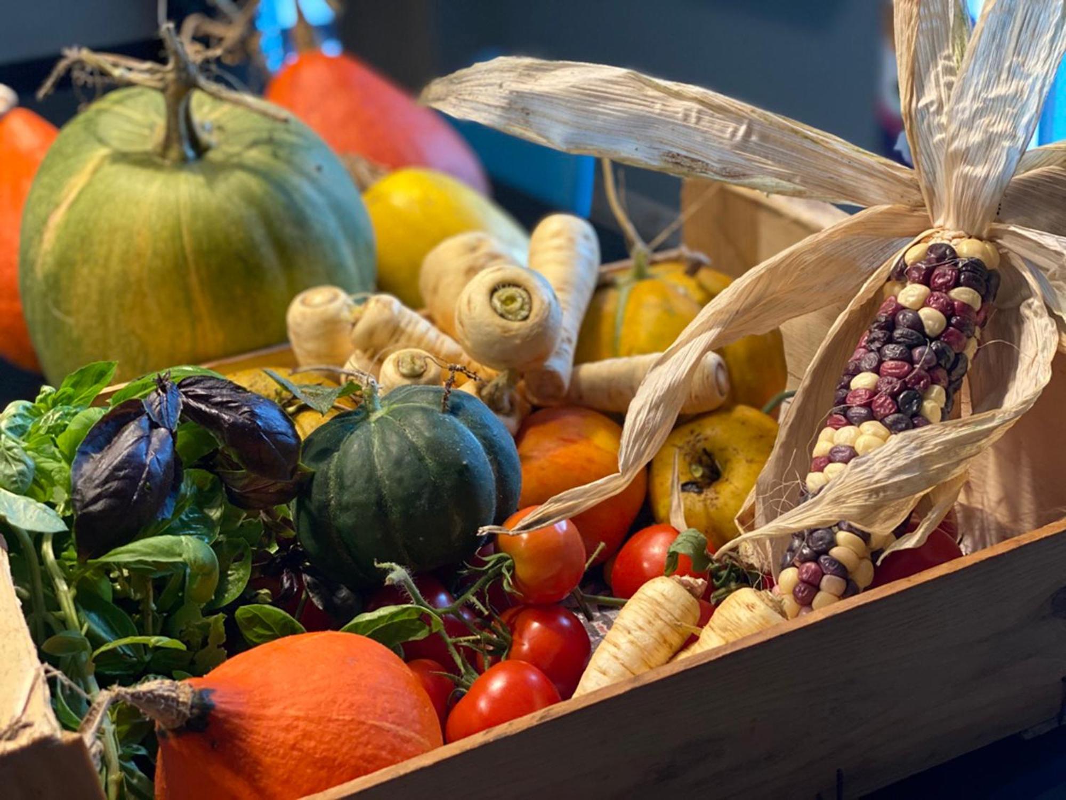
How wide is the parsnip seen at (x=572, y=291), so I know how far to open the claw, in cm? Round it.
roughly 4 cm
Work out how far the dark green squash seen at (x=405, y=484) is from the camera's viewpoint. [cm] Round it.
roughly 77 cm
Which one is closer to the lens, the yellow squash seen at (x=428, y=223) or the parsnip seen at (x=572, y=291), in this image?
the parsnip
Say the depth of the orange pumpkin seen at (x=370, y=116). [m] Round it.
roughly 1.41 m
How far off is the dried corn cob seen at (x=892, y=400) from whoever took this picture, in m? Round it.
roughly 0.74 m
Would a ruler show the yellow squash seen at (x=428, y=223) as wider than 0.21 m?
no
